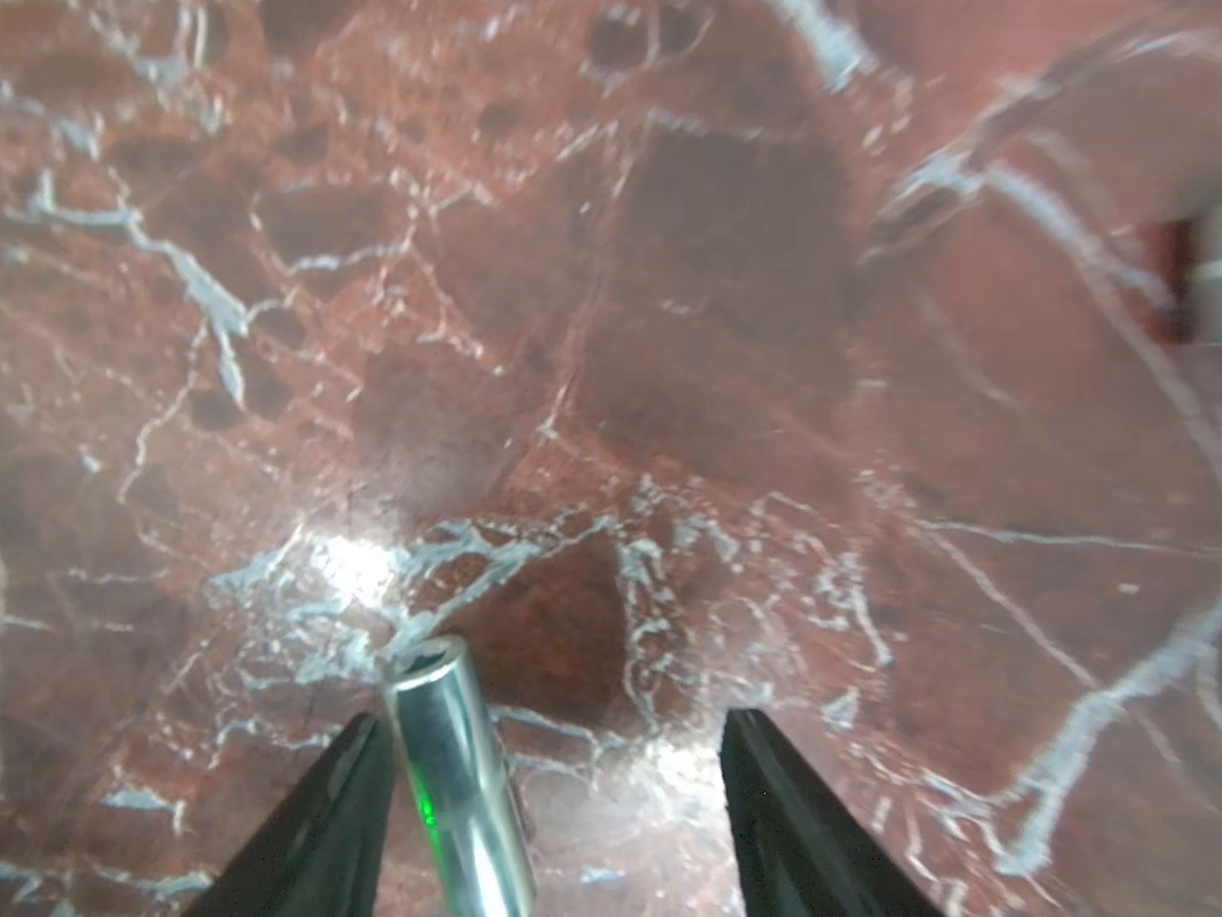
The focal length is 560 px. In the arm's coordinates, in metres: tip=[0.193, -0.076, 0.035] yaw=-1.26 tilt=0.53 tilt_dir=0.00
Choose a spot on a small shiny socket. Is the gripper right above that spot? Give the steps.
Small shiny socket: pixel (444, 732)
Going straight down, the gripper lands at: (533, 669)
Error right in the image ≈ -0.018 m
Error up in the image ≈ -0.008 m
Image right, in the arm's axes = (cos(yaw), sin(yaw)) = (cos(-1.26), sin(-1.26)) = (0.306, -0.952)
Image up, in the arm's axes = (-sin(yaw), cos(yaw)) = (0.952, 0.306)
Move = error right × image right + error up × image up = -0.018 × (0.306, -0.952) + (-0.008) × (0.952, 0.306) = (-0.013, 0.015) m
New position = tip + move = (0.193, -0.076) + (-0.013, 0.015) = (0.180, -0.061) m
Length of the move = √((-0.013)² + 0.015²) = 0.01985 m
Lined up (within 0.02 m)? 0.01985 < 0.02, so yes
